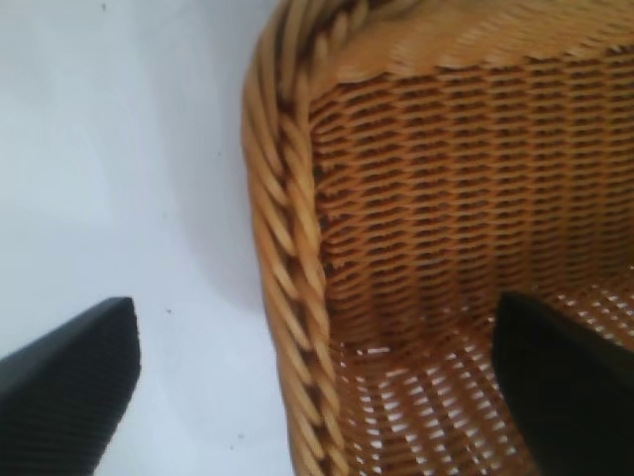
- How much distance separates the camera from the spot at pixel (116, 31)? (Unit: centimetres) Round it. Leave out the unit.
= 18
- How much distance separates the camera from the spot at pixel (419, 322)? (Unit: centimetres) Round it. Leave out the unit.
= 25
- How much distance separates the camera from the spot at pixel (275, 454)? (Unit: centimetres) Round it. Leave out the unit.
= 26
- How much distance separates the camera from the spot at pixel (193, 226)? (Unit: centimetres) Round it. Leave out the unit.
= 21
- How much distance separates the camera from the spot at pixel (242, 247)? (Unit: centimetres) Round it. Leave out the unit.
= 22
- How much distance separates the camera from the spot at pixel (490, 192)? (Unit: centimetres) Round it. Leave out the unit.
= 24
